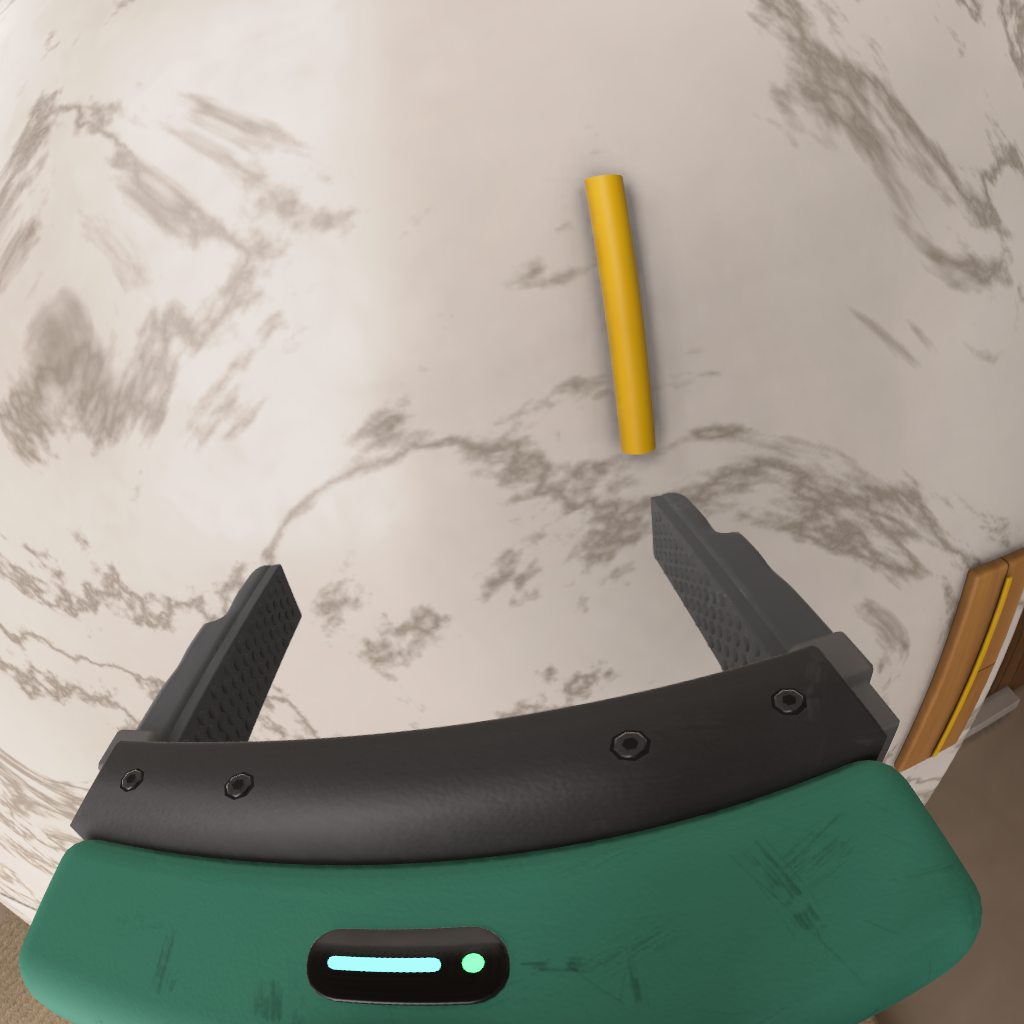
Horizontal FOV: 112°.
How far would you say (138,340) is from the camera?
20.0 centimetres

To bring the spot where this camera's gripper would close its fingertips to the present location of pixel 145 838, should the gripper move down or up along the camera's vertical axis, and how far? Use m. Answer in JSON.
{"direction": "down", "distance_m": 0.028}

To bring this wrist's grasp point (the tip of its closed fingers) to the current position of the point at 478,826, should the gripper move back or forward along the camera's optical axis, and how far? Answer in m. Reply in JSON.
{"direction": "back", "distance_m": 0.103}

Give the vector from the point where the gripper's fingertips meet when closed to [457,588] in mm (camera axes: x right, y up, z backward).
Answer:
(-14, -25, -113)

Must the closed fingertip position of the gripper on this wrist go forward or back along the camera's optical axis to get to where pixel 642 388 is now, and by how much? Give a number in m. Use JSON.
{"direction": "forward", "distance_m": 0.061}

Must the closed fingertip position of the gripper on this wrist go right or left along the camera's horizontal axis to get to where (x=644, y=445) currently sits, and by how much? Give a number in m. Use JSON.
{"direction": "right", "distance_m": 0.072}

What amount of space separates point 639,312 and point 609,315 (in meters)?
0.013

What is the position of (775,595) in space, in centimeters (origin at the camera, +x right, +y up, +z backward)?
(5.2, -1.6, -9.4)

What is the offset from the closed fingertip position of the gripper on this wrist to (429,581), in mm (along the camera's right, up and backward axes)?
(-28, -21, -111)

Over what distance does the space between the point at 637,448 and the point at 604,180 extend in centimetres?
11.5

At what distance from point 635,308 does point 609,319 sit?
1.2 centimetres

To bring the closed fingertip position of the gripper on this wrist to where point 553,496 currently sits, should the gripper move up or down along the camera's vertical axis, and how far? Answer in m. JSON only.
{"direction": "up", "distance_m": 0.022}

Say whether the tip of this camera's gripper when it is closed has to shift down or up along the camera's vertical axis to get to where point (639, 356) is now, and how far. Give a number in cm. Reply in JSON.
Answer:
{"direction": "up", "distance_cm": 7.9}

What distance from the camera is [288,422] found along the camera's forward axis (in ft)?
0.735

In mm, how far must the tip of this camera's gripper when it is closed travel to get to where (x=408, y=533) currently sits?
106

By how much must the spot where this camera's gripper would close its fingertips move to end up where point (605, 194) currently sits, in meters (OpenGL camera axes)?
(0.050, 0.140, -0.027)

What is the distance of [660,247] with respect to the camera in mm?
202

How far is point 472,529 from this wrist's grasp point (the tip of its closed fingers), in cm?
10.1

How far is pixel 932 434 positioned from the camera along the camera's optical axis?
0.805ft

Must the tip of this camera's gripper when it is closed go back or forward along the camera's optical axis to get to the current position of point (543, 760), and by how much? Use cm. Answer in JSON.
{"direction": "back", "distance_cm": 9.6}
